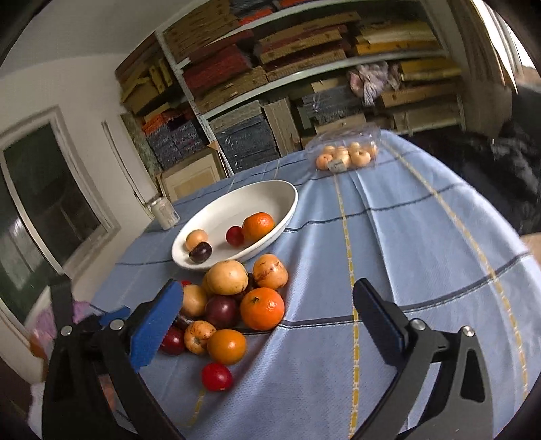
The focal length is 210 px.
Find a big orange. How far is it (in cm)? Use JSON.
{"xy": [262, 309], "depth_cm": 18.7}
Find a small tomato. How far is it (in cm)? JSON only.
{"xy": [216, 376], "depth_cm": 14.7}
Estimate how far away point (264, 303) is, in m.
0.189
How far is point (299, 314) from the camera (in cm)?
20.0
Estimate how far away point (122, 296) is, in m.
0.369
